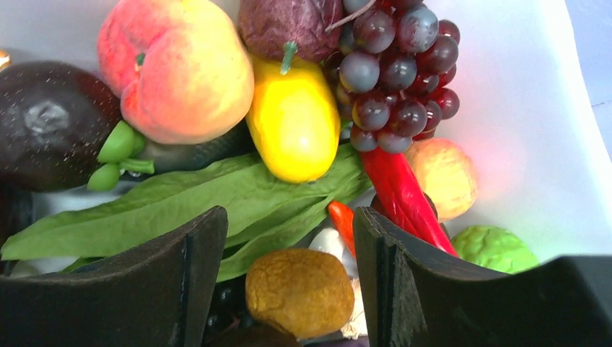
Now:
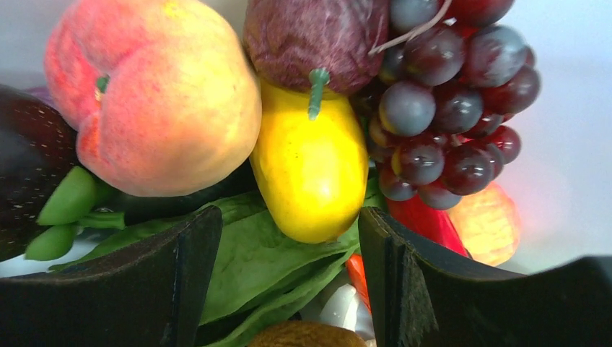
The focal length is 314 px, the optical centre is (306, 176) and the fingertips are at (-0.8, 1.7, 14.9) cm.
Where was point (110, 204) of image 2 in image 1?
[143, 151]
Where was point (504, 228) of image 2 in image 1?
[461, 178]
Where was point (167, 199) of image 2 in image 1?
[186, 148]
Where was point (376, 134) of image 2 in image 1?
[341, 95]
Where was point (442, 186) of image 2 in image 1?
[392, 132]
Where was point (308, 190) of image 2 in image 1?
[291, 139]
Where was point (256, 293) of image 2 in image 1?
[253, 220]
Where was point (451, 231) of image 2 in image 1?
[410, 177]
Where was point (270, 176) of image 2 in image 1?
[262, 130]
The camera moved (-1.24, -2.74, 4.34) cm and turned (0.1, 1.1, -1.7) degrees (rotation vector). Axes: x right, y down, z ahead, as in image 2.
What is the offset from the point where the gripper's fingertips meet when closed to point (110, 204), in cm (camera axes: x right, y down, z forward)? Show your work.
In image 1: (143, 151)
Lens distortion: small
Without the rotation = (143, 151) rotated by (-0.1, -1.1, 1.7) degrees = (136, 146)
Parallax in y = 146 - 204 = -58 px
Pixels from centre = 146 - 176 = -30 px
Depth = (focal length · move down - pixels from centre · move ahead) / parallax = (314 · (-2.74) - (-30) · 4.34) / (-58) = (-860.36 - (-130.2)) / (-58) = -730.16 / (-58) = 12.6 cm
Right of the camera = (x - centre x) · depth / focal length = (110 - 306) · 12.6 / 314 = -7.9 cm
Down from the camera = (y - centre y) · depth / focal length = (204 - 176) · 12.6 / 314 = 1.1 cm
From the fingertips = (right, down, depth) - fingertips = (-7.9, 1.1, 12.6) - (-0.8, 1.7, 14.9) = (-7.1, -0.6, -2.3) cm
Is that point where the fingertips would close? no
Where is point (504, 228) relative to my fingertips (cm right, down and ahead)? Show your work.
In image 1: (461, 178)
Lens distortion: small
Without the rotation = (461, 178) rotated by (-0.1, -1.1, 1.7) degrees = (453, 183)
Parallax in x = 453 - 504 = -51 px
Pixels from centre = 453 - 306 = 147 px
Depth = (focal length · move right - pixels from centre · move ahead) / parallax = (314 · (-1.24) - 147 · 4.34) / (-51) = (-389.36 - 637.98) / (-51) = -1027.34 / (-51) = 20.1 cm
Right of the camera ≈ 12.8 cm
Down from the camera ≈ 3.3 cm
From the fingertips = (right, down, depth) - fingertips = (12.8, 3.3, 20.1) - (-0.8, 1.7, 14.9) = (13.6, 1.6, 5.2) cm
Is that point where the fingertips would close? no
